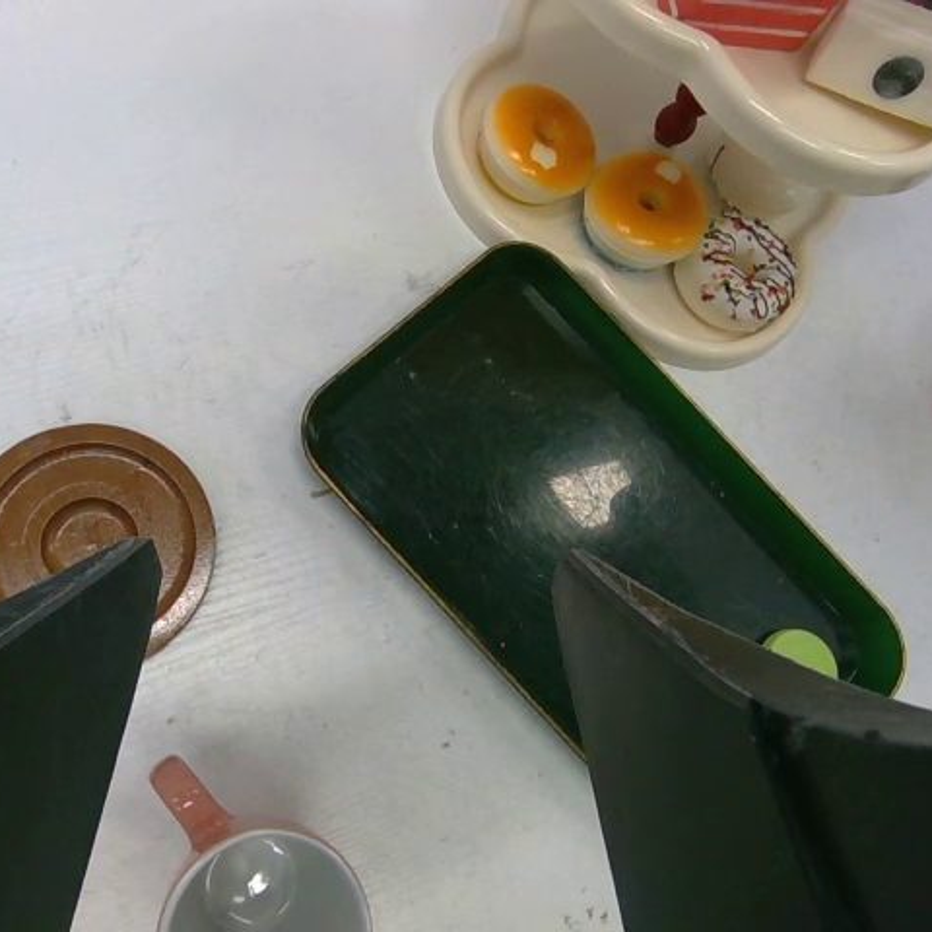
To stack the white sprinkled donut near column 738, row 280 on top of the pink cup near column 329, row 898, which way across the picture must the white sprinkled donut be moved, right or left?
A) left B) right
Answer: A
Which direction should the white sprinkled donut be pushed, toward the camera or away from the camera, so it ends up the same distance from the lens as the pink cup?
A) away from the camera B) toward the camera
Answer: B
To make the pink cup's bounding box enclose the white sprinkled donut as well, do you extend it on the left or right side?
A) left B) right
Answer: B
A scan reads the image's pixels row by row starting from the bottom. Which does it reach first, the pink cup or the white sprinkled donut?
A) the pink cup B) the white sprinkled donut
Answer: A
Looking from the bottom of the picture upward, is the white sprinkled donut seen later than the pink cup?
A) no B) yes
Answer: B
